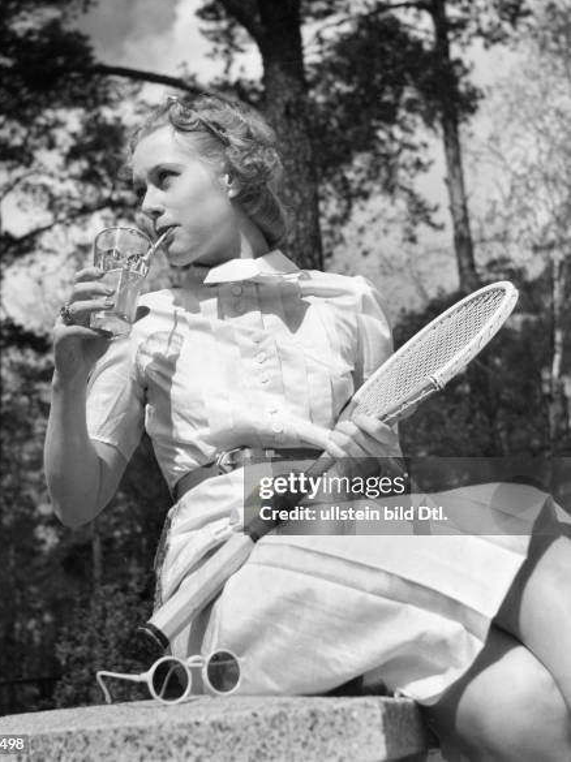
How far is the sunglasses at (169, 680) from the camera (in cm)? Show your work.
Endpoints: (99, 688), (241, 668)
Physical span: about 20.6 cm
Span in pixels = sqrt((241 - 99)^2 + (688 - 668)^2) = 143 px
Focal length: about 1130 px
Distance = focal length * physical span / span in pixels = 1130 * 20.6 / 143 = 162.8 cm
